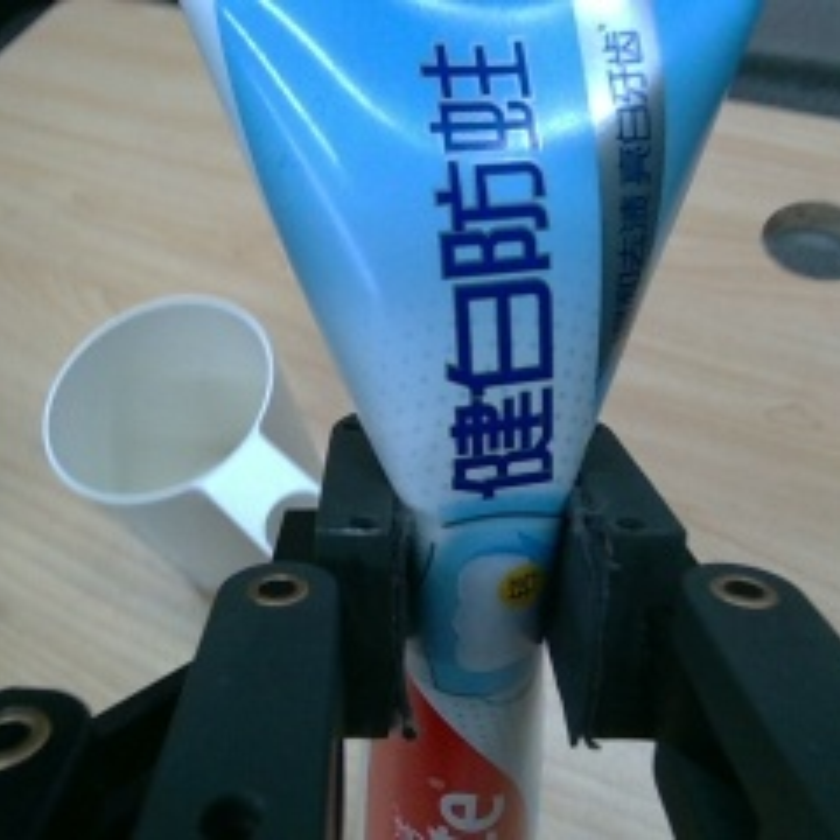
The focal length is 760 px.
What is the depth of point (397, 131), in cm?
6.8
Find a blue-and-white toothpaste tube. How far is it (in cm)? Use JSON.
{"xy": [474, 131], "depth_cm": 6.9}
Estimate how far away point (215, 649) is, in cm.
6.2
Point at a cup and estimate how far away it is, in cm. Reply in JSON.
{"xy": [173, 432], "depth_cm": 29.6}
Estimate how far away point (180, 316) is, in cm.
26.7
